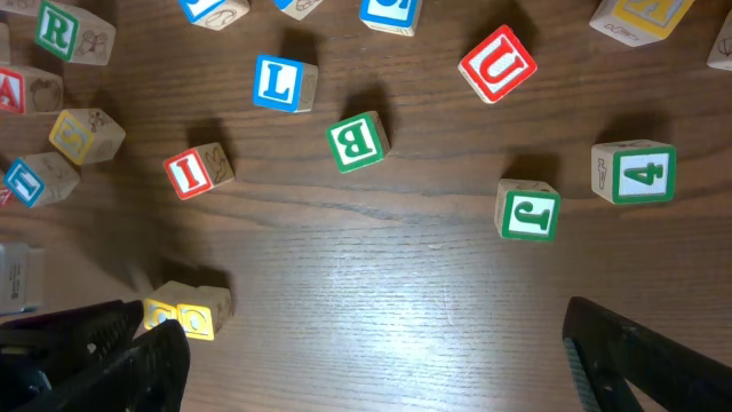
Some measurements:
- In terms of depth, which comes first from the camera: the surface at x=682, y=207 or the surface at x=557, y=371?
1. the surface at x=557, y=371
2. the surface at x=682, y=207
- 2. the surface at x=682, y=207
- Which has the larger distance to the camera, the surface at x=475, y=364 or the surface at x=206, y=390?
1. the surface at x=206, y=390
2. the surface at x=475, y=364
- 1. the surface at x=206, y=390
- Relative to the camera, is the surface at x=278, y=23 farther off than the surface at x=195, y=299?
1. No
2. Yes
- 1. No
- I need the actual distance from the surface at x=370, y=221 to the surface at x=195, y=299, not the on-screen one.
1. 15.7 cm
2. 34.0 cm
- 1. 15.7 cm
